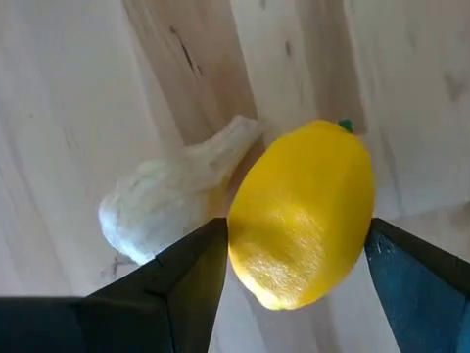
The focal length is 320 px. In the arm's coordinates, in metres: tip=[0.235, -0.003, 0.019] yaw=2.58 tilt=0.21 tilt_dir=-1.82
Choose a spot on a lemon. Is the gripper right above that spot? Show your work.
Lemon: at (303, 204)
Spot straight below the gripper: (300, 234)
Offset right in the picture ~ 0.000 m
Offset up in the picture ~ 0.014 m
Picture right, in the arm's axes = (cos(yaw), sin(yaw)) = (cos(2.58), sin(2.58)) = (-0.846, 0.533)
Picture up, in the arm's axes = (-sin(yaw), cos(yaw)) = (-0.533, -0.846)
Move = offset right * picture right + offset up * picture up = 0.000 * (-0.846, 0.533) + 0.014 * (-0.533, -0.846) = (-0.007, -0.012) m
Target = tip + move = (0.235, -0.003) + (-0.007, -0.012) = (0.228, -0.015) m
Distance to move = sqrt((-0.007)**2 + (-0.012)**2) = 0.014 m
Lined up (within 0.02 m)? 0.014 < 0.02, so yes
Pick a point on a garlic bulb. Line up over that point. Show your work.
Garlic bulb: at (165, 200)
Spot straight below the gripper: (300, 234)
Offset right in the picture ~ -0.047 m
Offset up in the picture ~ 0.012 m
Picture right, in the arm's axes = (cos(yaw), sin(yaw)) = (cos(2.58), sin(2.58)) = (-0.846, 0.533)
Picture up, in the arm's axes = (-sin(yaw), cos(yaw)) = (-0.533, -0.846)
Move = offset right * picture right + offset up * picture up = -0.047 * (-0.846, 0.533) + 0.012 * (-0.533, -0.846) = (0.033, -0.035) m
Target = tip + move = (0.235, -0.003) + (0.033, -0.035) = (0.268, -0.038) m
Distance to move = sqrt(0.033**2 + (-0.035)**2) = 0.048 m
Lined up to begin with (within 0.02 m)? 0.048 >= 0.02, so no
